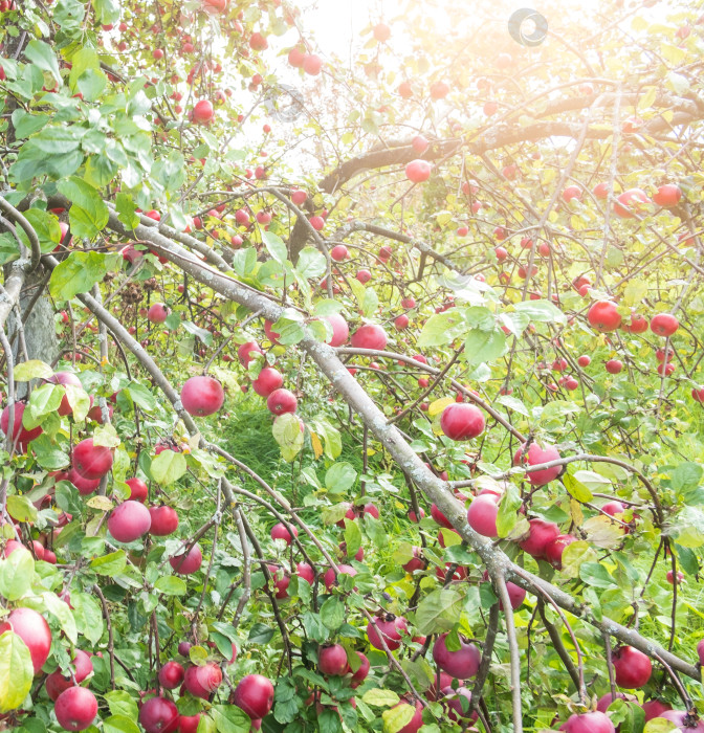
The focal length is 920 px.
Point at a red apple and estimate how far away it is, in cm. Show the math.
Location: (457, 659)
Opposite edges: (433, 646), (478, 668)
Apparent size = √((478 - 433)² + (668 - 646)²) = 50 px
Actual size ≈ 6.8 cm
Distance = focal length × actual size / apparent size = 920 × 6.8 / 50 = 125.1 cm
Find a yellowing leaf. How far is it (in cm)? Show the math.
Location: (602, 532)
Opposite edges: (585, 523), (620, 540)
Apparent size = √((620 - 585)² + (540 - 523)²) = 39 px
Actual size ≈ 4.7 cm
Distance = focal length × actual size / apparent size = 920 × 4.7 / 39 = 110.9 cm
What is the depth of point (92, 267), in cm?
113.5
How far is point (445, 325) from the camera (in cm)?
107.0
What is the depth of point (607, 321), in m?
1.639
